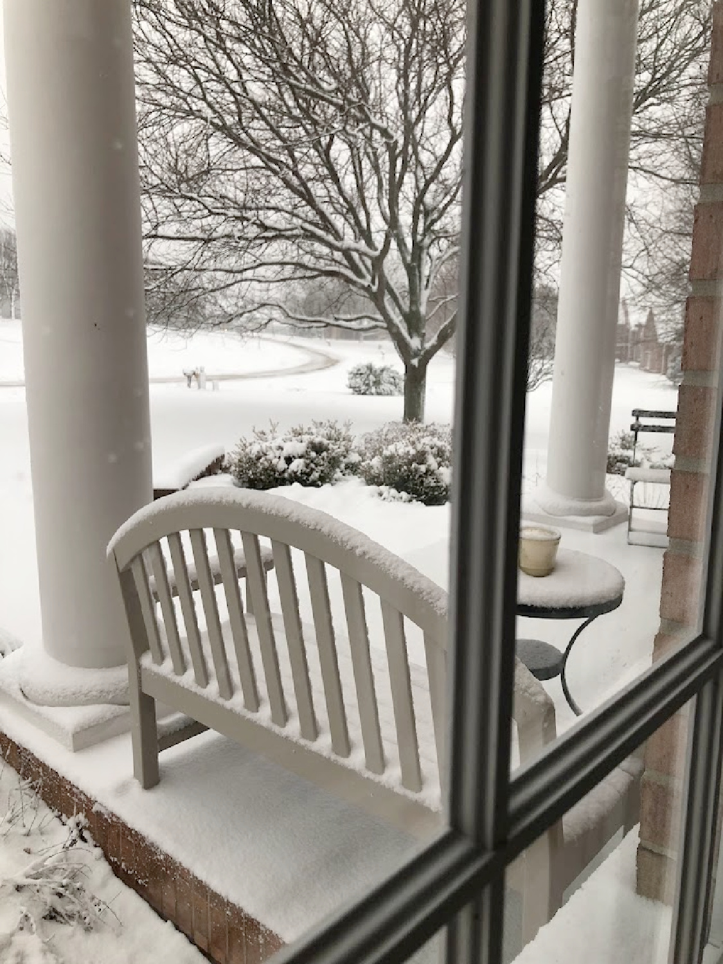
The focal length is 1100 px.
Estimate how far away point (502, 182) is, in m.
1.539
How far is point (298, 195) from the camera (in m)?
2.390
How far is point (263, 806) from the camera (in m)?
2.512
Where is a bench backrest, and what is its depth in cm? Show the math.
Pixel: (320, 553)
Edges: (126, 524), (445, 709)
Apparent size = √((445 - 126)² + (709 - 524)²) = 369 px
True size ≈ 79.4 cm
Distance from the camera = focal length × true size / apparent size = 1100 × 79.4 / 369 = 236.7 cm
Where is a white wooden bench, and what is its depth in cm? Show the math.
Pixel: (320, 668)
Edges: (116, 533), (598, 849)
Apparent size = √((598 - 116)² + (849 - 533)²) = 576 px
True size ≈ 125.2 cm
Distance from the camera = focal length × true size / apparent size = 1100 × 125.2 / 576 = 239.1 cm
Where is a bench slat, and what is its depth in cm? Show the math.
Pixel: (328, 655)
Edges: (310, 555), (343, 756)
Apparent size = √((343 - 310)² + (756 - 555)²) = 204 px
True size ≈ 43.4 cm
Distance from the camera = focal length × true size / apparent size = 1100 × 43.4 / 204 = 234.0 cm
